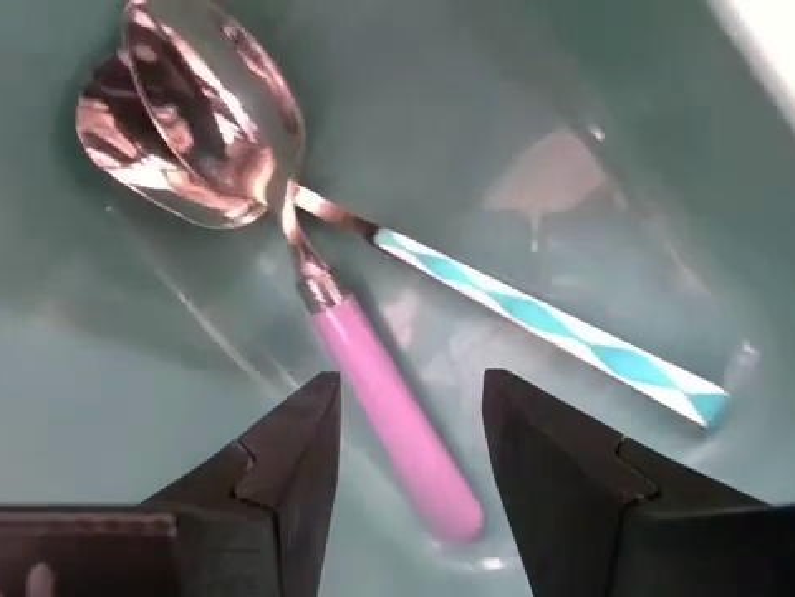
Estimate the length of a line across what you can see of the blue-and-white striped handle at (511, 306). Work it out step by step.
True size ≈ 10.6 cm
Edge pixels: (372, 237), (723, 412)
Size in the image = sqrt((723 - 372)^2 + (412 - 237)^2) = 392 px
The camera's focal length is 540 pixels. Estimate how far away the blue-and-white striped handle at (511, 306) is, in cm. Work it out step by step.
Depth = focal length * true size / size in the image = 540 * 10.6 / 392 = 14.6 cm
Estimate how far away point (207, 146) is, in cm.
12.0
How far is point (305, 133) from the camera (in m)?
0.13
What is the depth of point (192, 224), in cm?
14.3
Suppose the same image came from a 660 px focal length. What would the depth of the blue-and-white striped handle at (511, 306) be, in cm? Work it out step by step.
Depth = focal length * true size / size in the image = 660 * 10.6 / 392 = 17.8 cm
